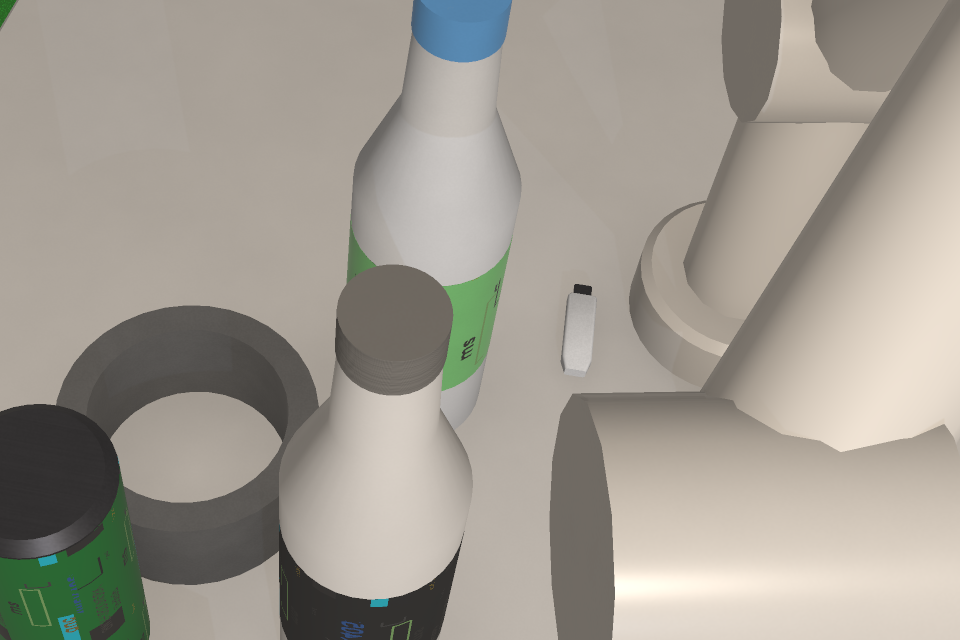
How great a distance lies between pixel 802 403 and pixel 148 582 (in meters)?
0.353

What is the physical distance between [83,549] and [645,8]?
1.500 ft

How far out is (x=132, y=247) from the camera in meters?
0.663

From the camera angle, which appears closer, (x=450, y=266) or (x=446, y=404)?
(x=450, y=266)

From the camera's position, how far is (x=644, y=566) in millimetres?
277

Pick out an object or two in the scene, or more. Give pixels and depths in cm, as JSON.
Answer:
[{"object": "plug", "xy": [578, 331], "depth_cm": 65.5}, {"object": "bottle", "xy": [376, 474], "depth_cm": 41.9}]

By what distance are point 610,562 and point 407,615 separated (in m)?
0.212

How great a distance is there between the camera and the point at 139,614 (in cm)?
53.0

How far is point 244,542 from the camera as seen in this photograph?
56.1cm

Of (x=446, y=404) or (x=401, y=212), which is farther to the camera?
(x=446, y=404)

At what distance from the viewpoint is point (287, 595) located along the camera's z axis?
0.496m

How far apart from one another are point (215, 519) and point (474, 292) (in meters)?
0.126

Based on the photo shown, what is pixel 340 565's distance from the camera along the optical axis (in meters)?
0.443

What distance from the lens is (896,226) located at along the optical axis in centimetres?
30.1

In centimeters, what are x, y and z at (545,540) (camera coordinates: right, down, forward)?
(2.7, 9.0, 60.5)

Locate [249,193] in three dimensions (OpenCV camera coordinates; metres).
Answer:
(-0.107, -0.059, 0.687)

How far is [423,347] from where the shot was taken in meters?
0.376

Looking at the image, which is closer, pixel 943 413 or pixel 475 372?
pixel 943 413
